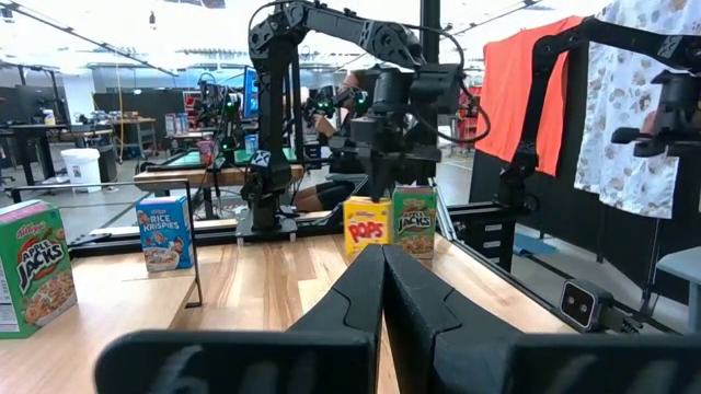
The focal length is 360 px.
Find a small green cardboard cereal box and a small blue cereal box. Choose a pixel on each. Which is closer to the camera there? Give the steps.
Small green cardboard cereal box: at (37, 289), depth ≈ 36.6 cm
Small blue cereal box: at (161, 212), depth ≈ 48.4 cm
Depths: 36.6 < 48.4
Closer to the camera: small green cardboard cereal box
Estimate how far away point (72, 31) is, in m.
4.099
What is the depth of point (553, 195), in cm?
265.4
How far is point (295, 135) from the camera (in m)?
2.079
